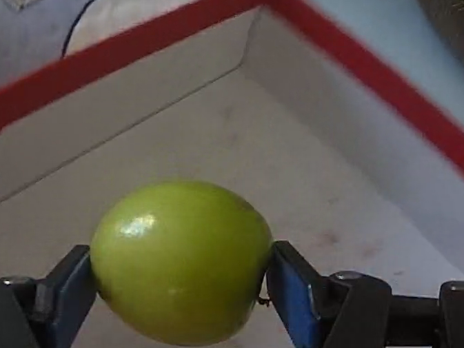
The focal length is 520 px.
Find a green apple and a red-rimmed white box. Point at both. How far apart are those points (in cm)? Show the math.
Green apple: pixel (180, 253), depth: about 11.5 cm
Red-rimmed white box: pixel (241, 89), depth: about 28.9 cm
Gap across the image: about 6.2 cm
Depth gap = 28.9 - 11.5 = 17.4 cm
Total distance = sqrt(gap across the image^2 + depth gap^2) = sqrt(6.2^2 + 17.4^2) = 18.5 cm
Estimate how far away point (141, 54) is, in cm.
22.6
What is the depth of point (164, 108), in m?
0.270
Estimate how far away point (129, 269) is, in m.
0.116
